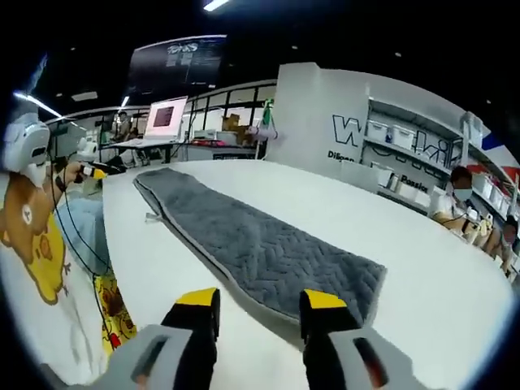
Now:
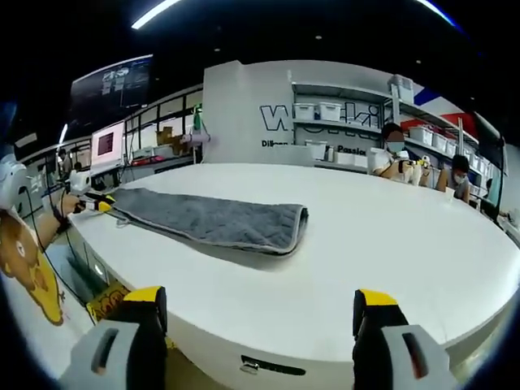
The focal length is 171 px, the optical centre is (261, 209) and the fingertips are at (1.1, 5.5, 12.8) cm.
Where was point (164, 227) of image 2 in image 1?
[200, 248]
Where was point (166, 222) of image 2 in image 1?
[206, 240]
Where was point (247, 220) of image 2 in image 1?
[315, 272]
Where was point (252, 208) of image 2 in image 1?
[322, 250]
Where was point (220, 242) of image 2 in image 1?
[275, 306]
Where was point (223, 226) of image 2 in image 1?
[283, 275]
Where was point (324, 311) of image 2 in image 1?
out of view
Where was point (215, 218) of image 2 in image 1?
[273, 257]
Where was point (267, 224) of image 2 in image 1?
[340, 286]
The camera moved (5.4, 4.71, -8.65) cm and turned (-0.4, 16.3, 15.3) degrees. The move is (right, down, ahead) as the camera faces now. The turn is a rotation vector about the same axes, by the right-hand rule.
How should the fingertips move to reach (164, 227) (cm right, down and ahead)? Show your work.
Match in image 1: (200, 248)
Lens distortion: significant, but it mostly cancels in the depth
With the camera's turn undone = (200, 248) rotated by (0.4, -16.3, -15.3) degrees = (153, 276)
Parallax in y = 276 − 227 = 49 px
Pixels from centre = 276 − 209 = 67 px
Depth = (focal length × move down − pixels from centre × move ahead) ÷ parallax = (171 × 4.71 − 67 × (-8.65)) ÷ 49 = (805.41 − (-579.55)) ÷ 49 = 1384.96 ÷ 49 = 28.3 cm
Right of the camera ≈ -18.1 cm
Down from the camera ≈ 3.5 cm
Offset = (right, down, depth) − fingertips = (-18.1, 3.5, 28.3) − (1.1, 5.5, 12.8) = (-19.2, -2.0, 15.5) cm
If I closed now, would that point be between the fingertips? no
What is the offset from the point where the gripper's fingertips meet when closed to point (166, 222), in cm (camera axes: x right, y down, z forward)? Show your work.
Match in image 1: (206, 240)
Lens distortion: significant, but it mostly cancels in the depth
With the camera's turn undone = (206, 240) rotated by (0.4, -16.3, -15.3) degrees = (158, 265)
Parallax in y = 265 − 222 = 43 px
Pixels from centre = 265 − 209 = 56 px
Depth = (focal length × move down − pixels from centre × move ahead) ÷ parallax = (171 × 4.71 − 56 × (-8.65)) ÷ 43 = (805.41 − (-484.4)) ÷ 43 = 1289.81 ÷ 43 = 30.0 cm
Right of the camera ≈ -18.5 cm
Down from the camera ≈ 2.5 cm
Offset = (right, down, depth) − fingertips = (-18.5, 2.5, 30.0) − (1.1, 5.5, 12.8) = (-19.6, -3.0, 17.2) cm
If I closed now, would that point be between the fingertips? no
